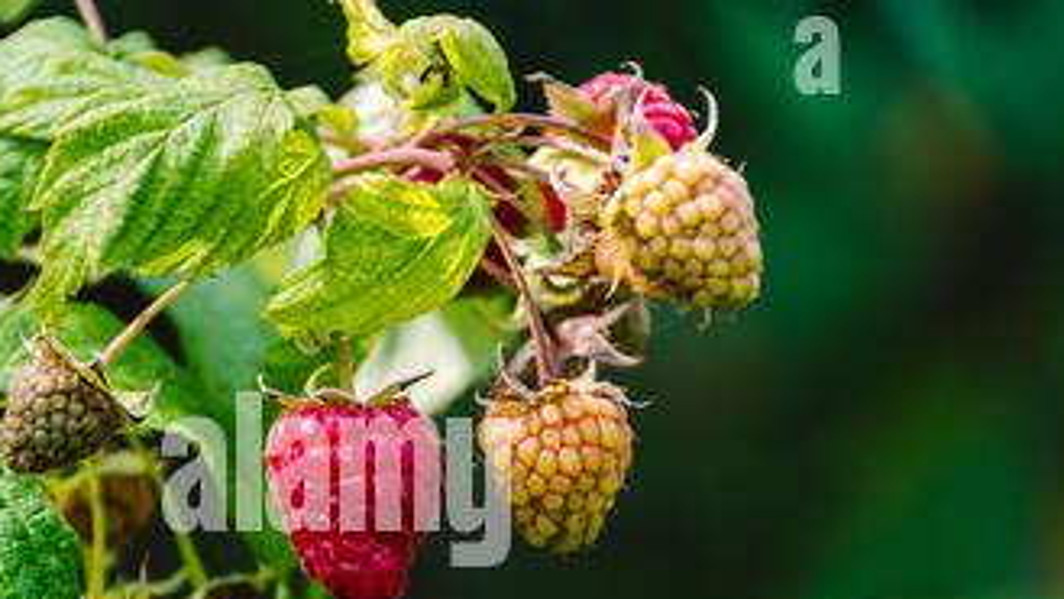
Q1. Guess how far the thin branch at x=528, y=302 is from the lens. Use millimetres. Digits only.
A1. 395

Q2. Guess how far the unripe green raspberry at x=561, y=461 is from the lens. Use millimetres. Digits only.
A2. 388

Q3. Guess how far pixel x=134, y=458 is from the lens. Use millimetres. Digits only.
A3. 437

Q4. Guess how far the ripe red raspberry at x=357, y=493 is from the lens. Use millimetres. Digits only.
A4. 394

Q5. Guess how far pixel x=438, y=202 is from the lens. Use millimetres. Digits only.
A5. 389

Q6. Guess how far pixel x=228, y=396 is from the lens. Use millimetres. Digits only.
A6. 429

